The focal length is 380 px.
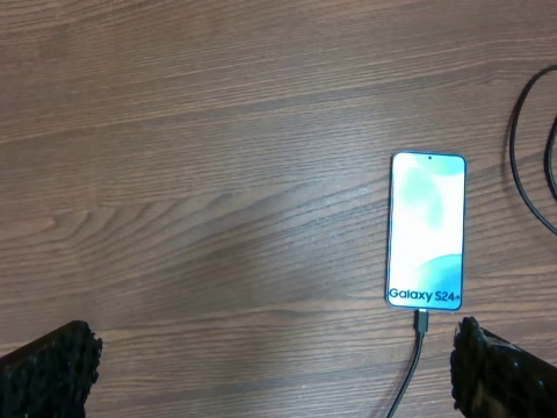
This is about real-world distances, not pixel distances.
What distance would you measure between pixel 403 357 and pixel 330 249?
0.429ft

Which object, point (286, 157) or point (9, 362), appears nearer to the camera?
point (9, 362)

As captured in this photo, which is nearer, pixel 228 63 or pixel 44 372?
pixel 44 372

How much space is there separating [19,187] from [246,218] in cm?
24.4

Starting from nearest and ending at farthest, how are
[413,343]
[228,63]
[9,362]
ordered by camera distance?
[9,362] → [413,343] → [228,63]

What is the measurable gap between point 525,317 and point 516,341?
0.086 ft

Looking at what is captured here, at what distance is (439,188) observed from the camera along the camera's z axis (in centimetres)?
38.5

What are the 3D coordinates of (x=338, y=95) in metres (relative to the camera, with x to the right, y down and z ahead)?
(0.064, -0.121, 0.403)

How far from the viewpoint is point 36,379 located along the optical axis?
2.91 inches

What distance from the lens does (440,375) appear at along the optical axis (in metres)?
0.38

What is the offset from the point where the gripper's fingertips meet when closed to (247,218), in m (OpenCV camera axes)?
(-0.031, -0.024, 0.297)

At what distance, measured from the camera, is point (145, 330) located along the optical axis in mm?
382

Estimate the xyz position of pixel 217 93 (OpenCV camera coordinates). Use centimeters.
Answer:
(-6.5, -12.4, 40.4)

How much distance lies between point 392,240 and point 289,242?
105mm

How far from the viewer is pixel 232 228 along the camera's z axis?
0.39 meters

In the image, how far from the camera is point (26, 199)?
1.298 ft

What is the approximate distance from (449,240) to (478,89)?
16.7 centimetres

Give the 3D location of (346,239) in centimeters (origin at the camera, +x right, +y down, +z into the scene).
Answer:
(7.0, 3.2, 38.9)

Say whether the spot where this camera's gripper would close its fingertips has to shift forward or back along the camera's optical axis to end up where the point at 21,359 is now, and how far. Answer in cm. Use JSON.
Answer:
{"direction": "back", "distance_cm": 2.4}

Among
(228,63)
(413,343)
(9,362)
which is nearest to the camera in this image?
(9,362)

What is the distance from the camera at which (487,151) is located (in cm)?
39.6

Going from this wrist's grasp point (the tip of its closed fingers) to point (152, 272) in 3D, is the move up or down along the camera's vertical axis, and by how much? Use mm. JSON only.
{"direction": "down", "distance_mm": 31}

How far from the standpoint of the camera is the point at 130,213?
15.48 inches

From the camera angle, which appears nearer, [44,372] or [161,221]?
[44,372]

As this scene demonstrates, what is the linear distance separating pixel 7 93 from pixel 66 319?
25.2cm

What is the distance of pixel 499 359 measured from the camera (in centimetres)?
8.0

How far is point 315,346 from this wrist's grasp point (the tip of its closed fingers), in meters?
0.30
